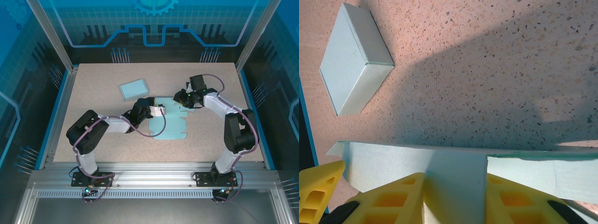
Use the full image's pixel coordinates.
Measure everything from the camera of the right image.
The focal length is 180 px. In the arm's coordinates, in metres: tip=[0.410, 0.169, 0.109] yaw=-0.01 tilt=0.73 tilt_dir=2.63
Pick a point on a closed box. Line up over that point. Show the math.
Closed box: pixel (352, 77)
Spot straight below the gripper: (452, 181)
Gap right in the image ~ -0.220 m
Gap up in the image ~ 0.065 m
Image right, in the arm's axes = (cos(yaw), sin(yaw)) = (cos(-0.01), sin(-0.01)) = (1.000, -0.010)
Image up, in the arm's axes = (-sin(yaw), cos(yaw)) = (0.010, 1.000)
Move = gap right * image right + gap up * image up = -0.220 * (1.000, -0.010) + 0.065 * (0.010, 1.000) = (-0.219, 0.067) m
New position = tip + move = (0.410, 0.169) + (-0.219, 0.067) = (0.191, 0.236) m
Length of the move = sqrt((-0.219)**2 + 0.067**2) = 0.229 m
Already lined up (within 0.02 m)? 0.229 >= 0.02, so no
